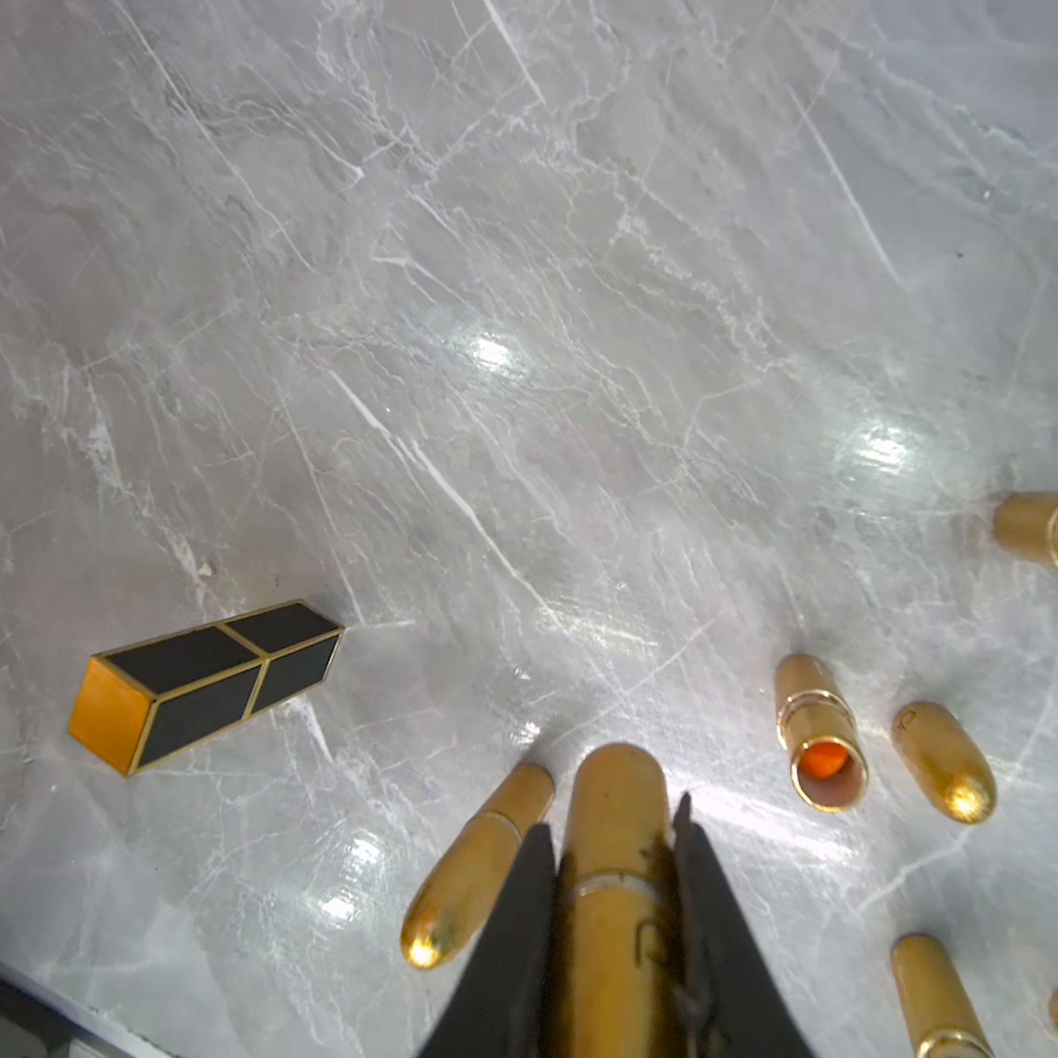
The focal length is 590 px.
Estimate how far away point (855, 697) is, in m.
0.185
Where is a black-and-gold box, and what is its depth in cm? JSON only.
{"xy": [173, 689], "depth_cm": 15.8}
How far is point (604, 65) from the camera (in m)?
0.192
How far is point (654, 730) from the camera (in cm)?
20.0
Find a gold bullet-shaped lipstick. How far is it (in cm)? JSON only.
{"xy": [455, 897], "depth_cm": 14.9}
